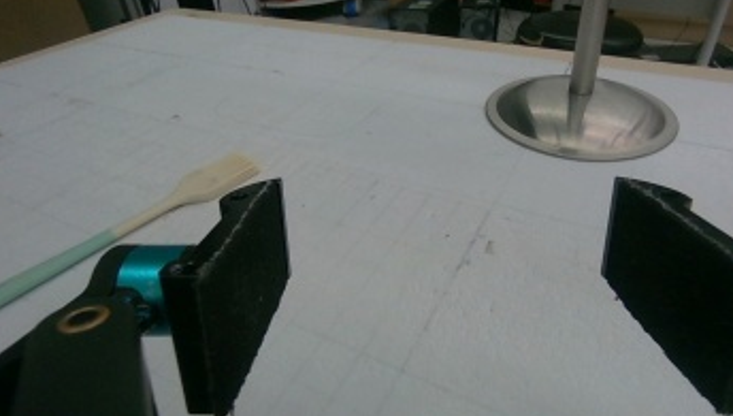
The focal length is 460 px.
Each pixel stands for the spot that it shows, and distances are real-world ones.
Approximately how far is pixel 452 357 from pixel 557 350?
0.046 meters

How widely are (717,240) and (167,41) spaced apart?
659 mm

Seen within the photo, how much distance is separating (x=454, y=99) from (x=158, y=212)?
0.253 m

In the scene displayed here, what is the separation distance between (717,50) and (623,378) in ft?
7.177

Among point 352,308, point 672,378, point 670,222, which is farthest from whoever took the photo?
point 352,308

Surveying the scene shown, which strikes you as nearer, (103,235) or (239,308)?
(239,308)

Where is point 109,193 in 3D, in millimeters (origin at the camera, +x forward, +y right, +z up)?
(331, -176, 11)

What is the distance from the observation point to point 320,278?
0.247 metres

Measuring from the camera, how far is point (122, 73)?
0.521 metres

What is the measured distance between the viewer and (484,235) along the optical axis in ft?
0.859

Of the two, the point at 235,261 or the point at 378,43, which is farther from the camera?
the point at 378,43

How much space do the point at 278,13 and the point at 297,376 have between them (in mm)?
3032

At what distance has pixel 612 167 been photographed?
30.3cm

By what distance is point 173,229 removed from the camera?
11.47 inches

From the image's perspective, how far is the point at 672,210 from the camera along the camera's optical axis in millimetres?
77

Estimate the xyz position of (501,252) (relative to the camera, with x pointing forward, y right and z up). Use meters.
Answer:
(0.249, 0.074, -0.024)

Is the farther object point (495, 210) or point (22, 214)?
point (22, 214)

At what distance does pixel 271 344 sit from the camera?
0.714 ft

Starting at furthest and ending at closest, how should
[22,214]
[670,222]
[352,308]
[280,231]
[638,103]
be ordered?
[638,103]
[22,214]
[352,308]
[280,231]
[670,222]

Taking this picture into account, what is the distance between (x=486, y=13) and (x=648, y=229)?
1.856 m

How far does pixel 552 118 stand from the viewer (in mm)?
352

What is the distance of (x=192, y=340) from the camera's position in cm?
6.9

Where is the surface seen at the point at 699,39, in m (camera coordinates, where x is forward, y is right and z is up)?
(1.788, 1.384, 0.698)
